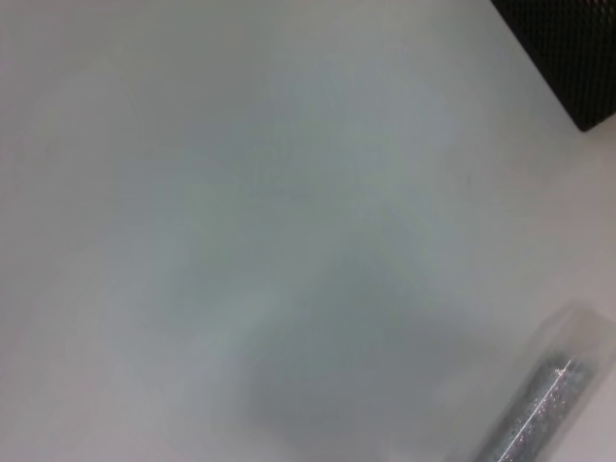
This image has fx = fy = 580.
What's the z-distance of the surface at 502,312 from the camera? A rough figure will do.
8 inches.
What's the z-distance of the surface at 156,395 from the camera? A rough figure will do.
8 inches.
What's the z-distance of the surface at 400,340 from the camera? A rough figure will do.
8 inches.
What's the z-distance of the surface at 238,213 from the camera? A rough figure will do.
8 inches.
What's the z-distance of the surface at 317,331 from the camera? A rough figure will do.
8 inches.
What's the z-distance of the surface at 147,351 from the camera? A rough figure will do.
8 inches.
